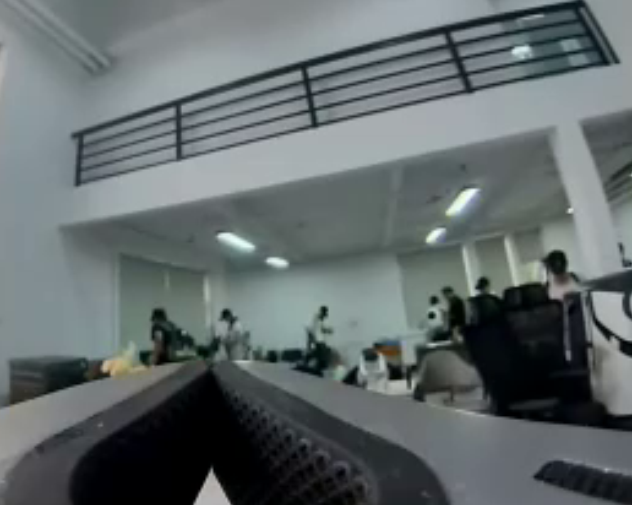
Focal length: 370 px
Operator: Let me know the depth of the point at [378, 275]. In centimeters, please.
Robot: 759.3 centimeters
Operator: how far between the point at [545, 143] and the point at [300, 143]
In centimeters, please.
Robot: 281.2 centimeters
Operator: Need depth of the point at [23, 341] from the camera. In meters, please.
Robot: 2.972 meters
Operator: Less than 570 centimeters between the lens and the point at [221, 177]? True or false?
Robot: True
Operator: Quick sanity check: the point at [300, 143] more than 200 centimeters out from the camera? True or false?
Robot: True
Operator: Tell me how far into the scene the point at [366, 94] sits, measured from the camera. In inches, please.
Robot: 136.2 inches
